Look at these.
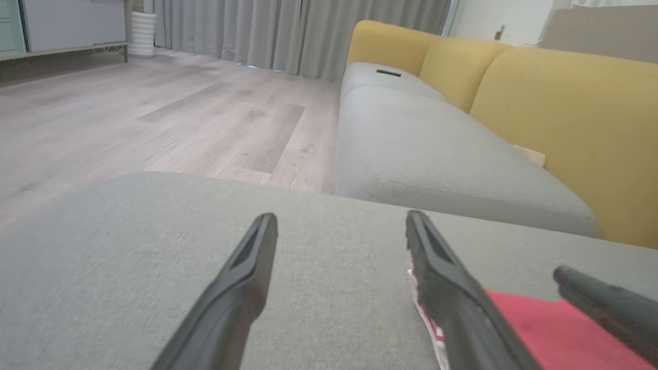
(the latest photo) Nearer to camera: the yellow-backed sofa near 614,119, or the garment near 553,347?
the garment
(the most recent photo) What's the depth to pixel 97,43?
~227.8 cm
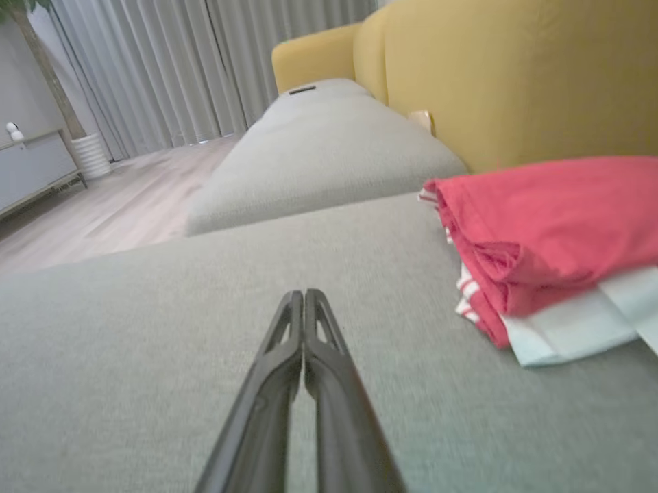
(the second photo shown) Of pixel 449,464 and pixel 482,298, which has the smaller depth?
pixel 449,464
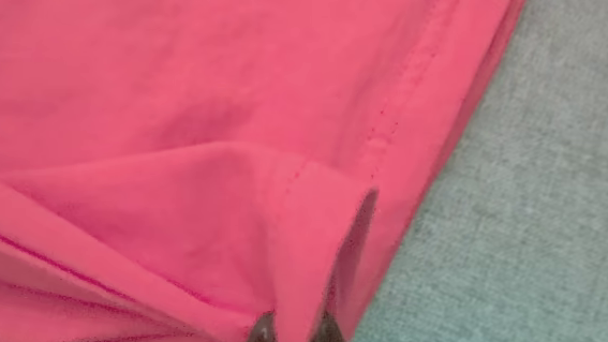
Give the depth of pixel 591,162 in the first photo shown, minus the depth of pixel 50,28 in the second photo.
-219.9 cm
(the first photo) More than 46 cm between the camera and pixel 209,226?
no
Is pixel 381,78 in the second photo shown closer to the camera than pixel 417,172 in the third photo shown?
no
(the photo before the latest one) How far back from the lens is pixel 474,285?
~22.0 cm
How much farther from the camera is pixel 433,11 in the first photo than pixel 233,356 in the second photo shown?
317.3 cm
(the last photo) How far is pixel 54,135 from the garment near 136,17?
~3.8 cm
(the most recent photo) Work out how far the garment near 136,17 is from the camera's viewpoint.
~14.7 cm
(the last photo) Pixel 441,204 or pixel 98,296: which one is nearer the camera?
pixel 98,296
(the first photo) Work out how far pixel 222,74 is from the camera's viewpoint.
~297.2 cm
